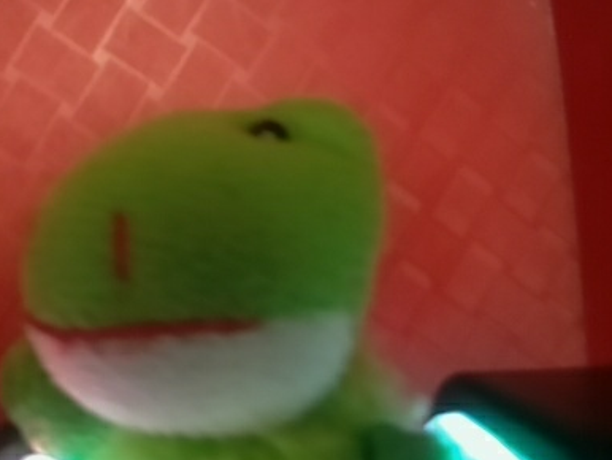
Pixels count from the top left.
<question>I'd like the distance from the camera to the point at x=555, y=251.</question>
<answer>8.8 centimetres</answer>
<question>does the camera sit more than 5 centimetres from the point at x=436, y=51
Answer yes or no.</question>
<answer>yes</answer>
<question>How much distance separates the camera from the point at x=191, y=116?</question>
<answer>6.5 centimetres</answer>
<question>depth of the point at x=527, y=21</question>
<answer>8.1 centimetres</answer>
